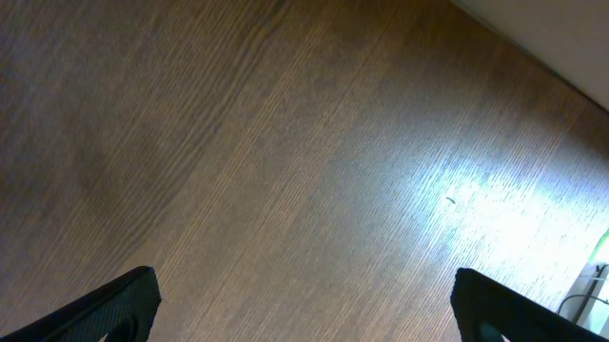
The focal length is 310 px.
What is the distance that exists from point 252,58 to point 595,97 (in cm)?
30.8

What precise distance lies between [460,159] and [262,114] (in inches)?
7.47

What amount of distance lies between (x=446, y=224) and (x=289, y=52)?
0.217 m

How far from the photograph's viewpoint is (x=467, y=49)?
0.286m

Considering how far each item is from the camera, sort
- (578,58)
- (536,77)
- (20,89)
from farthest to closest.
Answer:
(536,77) > (20,89) > (578,58)

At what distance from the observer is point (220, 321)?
11.08 inches

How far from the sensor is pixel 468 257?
29.7 centimetres

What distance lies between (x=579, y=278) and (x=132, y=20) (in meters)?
0.488

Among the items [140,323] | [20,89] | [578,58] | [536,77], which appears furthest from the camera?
[536,77]

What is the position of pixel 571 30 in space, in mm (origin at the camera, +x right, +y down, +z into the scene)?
(190, -98, 216)

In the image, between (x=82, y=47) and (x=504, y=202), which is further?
(x=504, y=202)

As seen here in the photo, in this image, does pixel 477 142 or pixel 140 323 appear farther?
pixel 477 142

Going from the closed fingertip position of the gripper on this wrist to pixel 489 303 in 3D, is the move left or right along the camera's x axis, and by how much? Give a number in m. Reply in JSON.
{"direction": "right", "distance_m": 0.047}

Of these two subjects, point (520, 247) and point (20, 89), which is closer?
point (20, 89)

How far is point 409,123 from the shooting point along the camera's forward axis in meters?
0.285

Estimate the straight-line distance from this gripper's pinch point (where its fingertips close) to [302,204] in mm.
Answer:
187

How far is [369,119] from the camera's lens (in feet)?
0.927

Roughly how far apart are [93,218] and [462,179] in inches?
13.31

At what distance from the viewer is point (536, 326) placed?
6.2 centimetres

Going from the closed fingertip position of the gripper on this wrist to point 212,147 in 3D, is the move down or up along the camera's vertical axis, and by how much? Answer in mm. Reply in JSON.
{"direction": "up", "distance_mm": 54}

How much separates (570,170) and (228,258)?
34.0 cm

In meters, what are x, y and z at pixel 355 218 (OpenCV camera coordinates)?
(0.050, 0.046, 0.286)

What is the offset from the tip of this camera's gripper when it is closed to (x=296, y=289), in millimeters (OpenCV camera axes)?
(-5, 76, 191)

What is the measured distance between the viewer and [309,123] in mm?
279

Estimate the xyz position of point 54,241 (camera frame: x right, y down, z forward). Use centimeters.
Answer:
(-21.6, 6.3, 26.7)

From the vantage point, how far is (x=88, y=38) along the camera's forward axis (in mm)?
261

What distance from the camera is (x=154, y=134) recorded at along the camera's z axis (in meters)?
0.269
